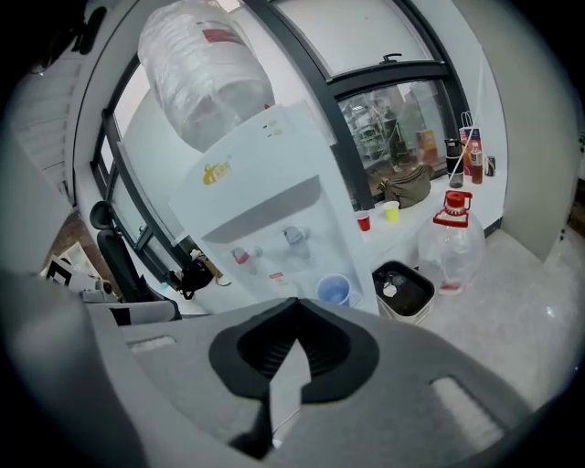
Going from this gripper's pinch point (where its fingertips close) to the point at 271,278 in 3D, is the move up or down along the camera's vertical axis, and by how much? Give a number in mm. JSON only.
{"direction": "down", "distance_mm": 60}

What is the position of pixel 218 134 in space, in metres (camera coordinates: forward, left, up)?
(0.211, 0.144, 0.183)

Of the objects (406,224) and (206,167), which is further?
(406,224)

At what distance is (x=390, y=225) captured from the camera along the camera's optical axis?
0.559m

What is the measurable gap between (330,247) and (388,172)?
771 millimetres

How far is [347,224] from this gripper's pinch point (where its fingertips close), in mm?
143

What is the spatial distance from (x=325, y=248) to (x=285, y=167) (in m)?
0.162

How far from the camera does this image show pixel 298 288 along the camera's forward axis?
1.064ft

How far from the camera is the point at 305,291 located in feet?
1.068

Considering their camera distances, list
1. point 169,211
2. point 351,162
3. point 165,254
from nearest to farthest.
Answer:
point 351,162
point 169,211
point 165,254

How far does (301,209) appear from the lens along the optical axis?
8.88 inches

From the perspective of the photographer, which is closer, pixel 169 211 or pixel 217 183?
pixel 217 183

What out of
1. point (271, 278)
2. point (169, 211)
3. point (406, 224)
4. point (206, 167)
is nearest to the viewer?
point (206, 167)

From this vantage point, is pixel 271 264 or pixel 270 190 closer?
pixel 270 190

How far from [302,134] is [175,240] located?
157.1 cm

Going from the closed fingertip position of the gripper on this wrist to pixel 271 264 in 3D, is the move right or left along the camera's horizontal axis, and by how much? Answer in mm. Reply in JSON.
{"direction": "left", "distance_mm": 44}

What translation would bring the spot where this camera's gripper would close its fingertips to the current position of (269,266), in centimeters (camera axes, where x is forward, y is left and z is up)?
(19.4, 4.9, -2.6)

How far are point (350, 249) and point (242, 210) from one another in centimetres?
18.4

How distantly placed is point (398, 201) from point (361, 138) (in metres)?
0.400

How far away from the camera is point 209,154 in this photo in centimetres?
16.3

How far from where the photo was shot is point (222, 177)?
178 mm

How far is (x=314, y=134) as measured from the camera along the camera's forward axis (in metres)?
0.145

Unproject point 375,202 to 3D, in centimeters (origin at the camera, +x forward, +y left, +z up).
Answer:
(71.4, -46.2, 16.3)

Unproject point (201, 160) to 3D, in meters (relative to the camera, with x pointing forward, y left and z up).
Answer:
(0.168, 0.136, 0.104)

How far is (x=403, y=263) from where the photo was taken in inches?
20.87

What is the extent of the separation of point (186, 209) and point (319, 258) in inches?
10.73

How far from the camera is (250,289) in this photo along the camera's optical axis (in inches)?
12.41
